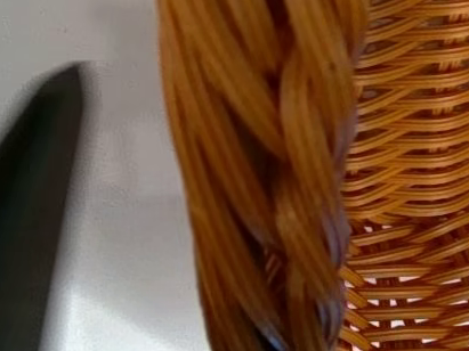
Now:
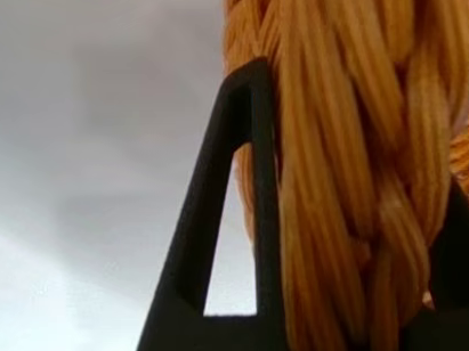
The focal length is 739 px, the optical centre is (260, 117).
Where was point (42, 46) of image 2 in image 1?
[168, 143]
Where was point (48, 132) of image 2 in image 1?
[161, 233]
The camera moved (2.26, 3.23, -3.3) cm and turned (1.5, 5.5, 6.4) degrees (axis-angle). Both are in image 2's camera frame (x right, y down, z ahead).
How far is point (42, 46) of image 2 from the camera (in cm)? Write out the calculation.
Match in image 1: (168, 143)
Lens distortion: small
Without the rotation = (168, 143) rotated by (-1.5, -5.5, -6.4) degrees = (99, 177)
Disparity in y = 177 - 46 = 131 px
Pixels from centre = 177 - 117 = 60 px
Depth = (focal length * move down - pixels from centre * move ahead) / disparity = (739 * 3.23 - 60 * (-3.3)) / 131 = (2386.97 - (-198)) / 131 = 2584.97 / 131 = 19.7 cm
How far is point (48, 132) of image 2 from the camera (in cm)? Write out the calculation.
Match in image 1: (161, 233)
Lens distortion: small
Without the rotation = (161, 233) rotated by (-1.5, -5.5, -6.4) degrees = (102, 270)
Disparity in y = 270 - 132 = 138 px
Pixels from centre = 270 - 117 = 153 px
Depth = (focal length * move down - pixels from centre * move ahead) / disparity = (739 * 3.23 - 153 * (-3.3)) / 138 = (2386.97 - (-504.9)) / 138 = 2891.87 / 138 = 21.0 cm
